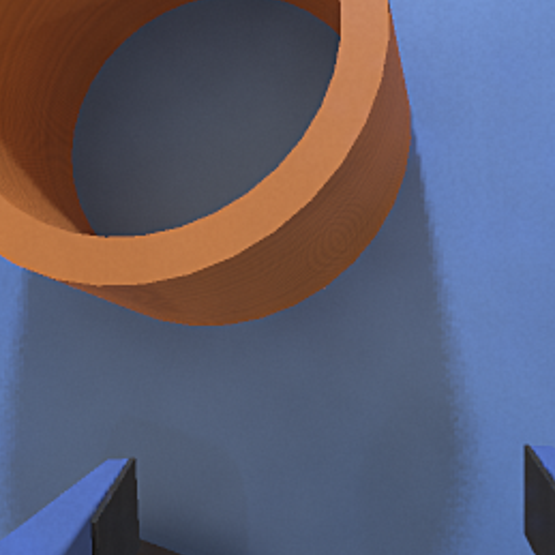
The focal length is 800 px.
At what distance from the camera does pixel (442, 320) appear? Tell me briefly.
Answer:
Roughly 17.1 cm from the viewpoint.
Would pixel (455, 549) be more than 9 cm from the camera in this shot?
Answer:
yes
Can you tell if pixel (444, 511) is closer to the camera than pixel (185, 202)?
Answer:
yes
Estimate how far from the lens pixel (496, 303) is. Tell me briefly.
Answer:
Close to 16.9 cm.
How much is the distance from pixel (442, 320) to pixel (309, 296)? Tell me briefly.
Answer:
Just about 3.0 cm.
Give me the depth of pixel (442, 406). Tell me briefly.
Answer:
That's 16.8 cm.
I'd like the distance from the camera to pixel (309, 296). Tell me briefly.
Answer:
Close to 18.0 cm.
